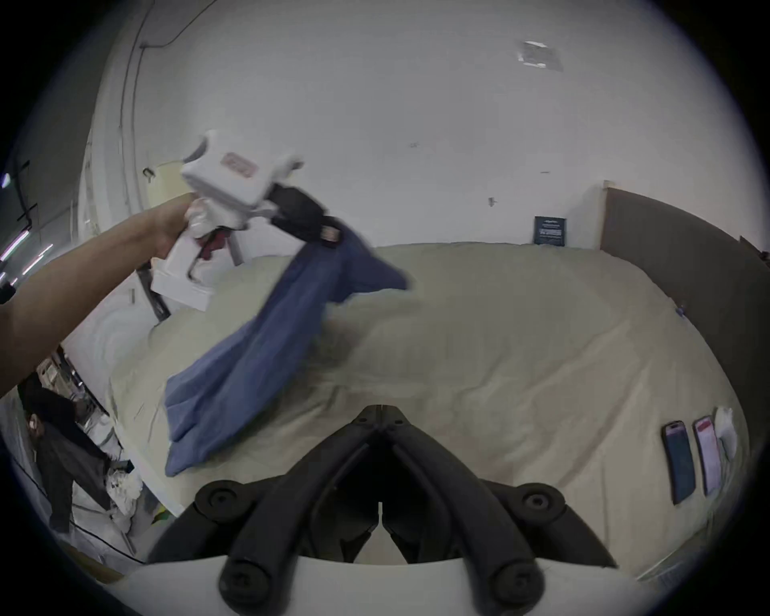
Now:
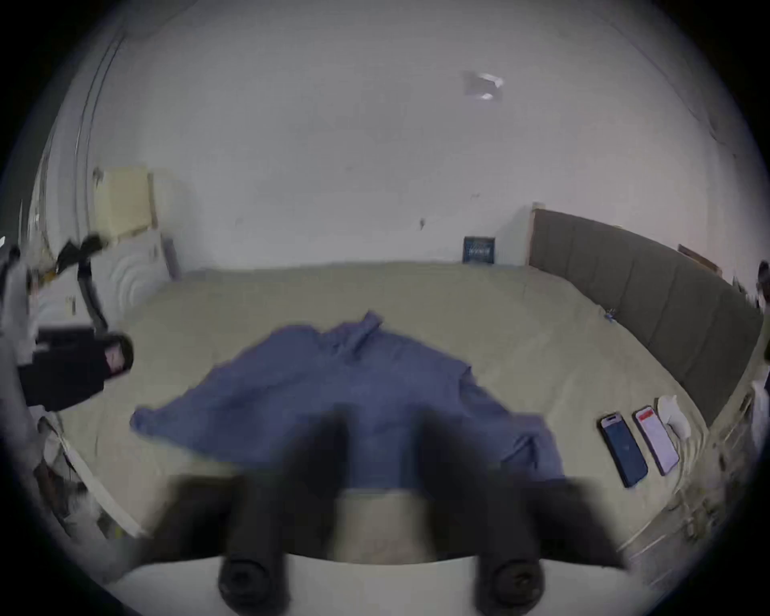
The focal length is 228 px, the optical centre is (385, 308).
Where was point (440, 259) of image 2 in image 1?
[511, 240]
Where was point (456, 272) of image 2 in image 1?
[527, 254]
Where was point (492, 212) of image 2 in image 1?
[561, 190]
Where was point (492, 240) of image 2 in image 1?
[563, 220]
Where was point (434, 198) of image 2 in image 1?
[501, 176]
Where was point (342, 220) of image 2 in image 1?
[407, 200]
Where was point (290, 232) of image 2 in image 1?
[354, 213]
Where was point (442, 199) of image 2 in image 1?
[510, 177]
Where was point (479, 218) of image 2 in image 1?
[549, 197]
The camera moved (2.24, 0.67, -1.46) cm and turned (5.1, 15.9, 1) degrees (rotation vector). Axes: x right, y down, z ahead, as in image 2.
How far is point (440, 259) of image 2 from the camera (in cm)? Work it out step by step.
Match in image 1: (511, 240)
Lens distortion: too large to triangulate
Depth ~ 113.5 cm
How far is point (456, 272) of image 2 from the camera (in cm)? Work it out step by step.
Match in image 1: (527, 254)
Lens distortion: too large to triangulate
Depth ~ 90.7 cm
